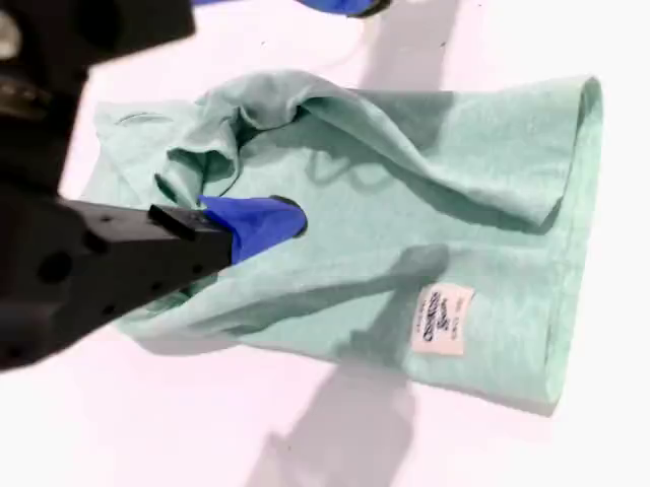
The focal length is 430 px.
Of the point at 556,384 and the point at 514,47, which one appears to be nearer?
the point at 556,384

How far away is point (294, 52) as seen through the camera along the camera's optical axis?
0.265 meters

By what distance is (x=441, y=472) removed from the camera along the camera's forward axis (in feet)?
0.478

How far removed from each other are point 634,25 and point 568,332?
12.7 cm

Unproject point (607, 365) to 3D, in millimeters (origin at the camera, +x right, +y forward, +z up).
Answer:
(78, 135, -44)

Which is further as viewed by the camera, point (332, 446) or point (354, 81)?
point (354, 81)

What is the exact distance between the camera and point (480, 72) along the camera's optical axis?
0.630ft

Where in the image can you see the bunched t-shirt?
(457,183)

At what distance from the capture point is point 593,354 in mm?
137

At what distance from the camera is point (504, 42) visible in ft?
0.626

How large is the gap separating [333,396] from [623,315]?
0.348 feet

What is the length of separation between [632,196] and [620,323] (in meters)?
0.047

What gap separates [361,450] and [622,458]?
8.2cm

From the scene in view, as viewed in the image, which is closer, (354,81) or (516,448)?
(516,448)

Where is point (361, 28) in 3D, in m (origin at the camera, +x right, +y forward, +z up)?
(0.007, 0.241, 0.123)

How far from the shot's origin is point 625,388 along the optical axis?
0.131 meters

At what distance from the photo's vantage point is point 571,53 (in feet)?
0.572

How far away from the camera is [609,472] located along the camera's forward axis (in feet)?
0.414
